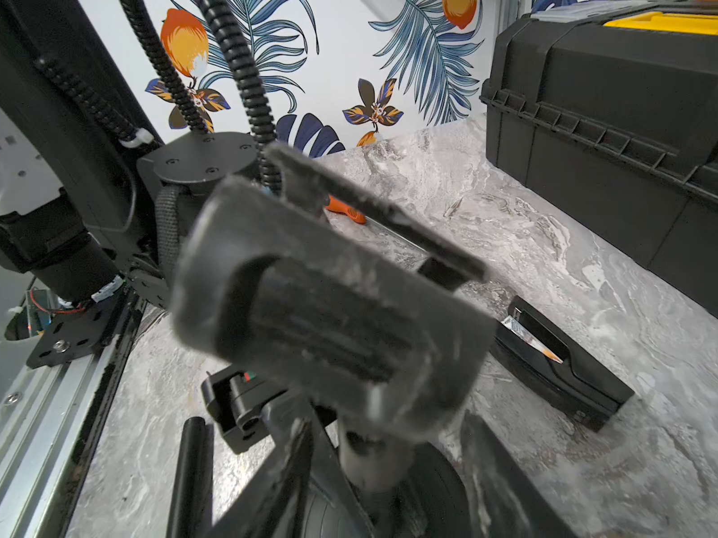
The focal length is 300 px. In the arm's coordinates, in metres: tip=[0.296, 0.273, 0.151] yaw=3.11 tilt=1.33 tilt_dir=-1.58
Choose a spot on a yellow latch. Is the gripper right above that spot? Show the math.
Yellow latch: pixel (712, 25)
Where the gripper would land: (408, 536)
Gap right in the picture ≈ 0.279 m
Gap up in the picture ≈ 0.285 m
Picture right, in the arm's axes = (cos(yaw), sin(yaw)) = (cos(3.11), sin(3.11)) = (-1.000, 0.032)
Picture up, in the arm's axes = (-sin(yaw), cos(yaw)) = (-0.032, -1.000)
Move = gap right × picture right + gap up × picture up = 0.279 × (-1.000, 0.032) + 0.285 × (-0.032, -1.000) = (-0.288, -0.276) m
Target = tip + move = (0.296, 0.273) + (-0.288, -0.276) = (0.008, -0.003) m
Length of the move = √((-0.288)² + (-0.276)²) = 0.399 m
Lined up (within 0.02 m)? 0.399 ≥ 0.02, so no
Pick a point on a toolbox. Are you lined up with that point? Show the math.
Toolbox: pixel (661, 109)
Where the gripper would land: (408, 536)
Gap right in the picture ≈ 0.230 m
Gap up in the picture ≈ 0.237 m
Picture right, in the arm's axes = (cos(yaw), sin(yaw)) = (cos(3.11), sin(3.11)) = (-1.000, 0.032)
Picture up, in the arm's axes = (-sin(yaw), cos(yaw)) = (-0.032, -1.000)
Move = gap right × picture right + gap up × picture up = 0.230 × (-1.000, 0.032) + 0.237 × (-0.032, -1.000) = (-0.238, -0.230) m
Target = tip + move = (0.296, 0.273) + (-0.238, -0.230) = (0.058, 0.043) m
Length of the move = √((-0.238)² + (-0.230)²) = 0.331 m
Lined up (within 0.02 m)? 0.331 ≥ 0.02, so no
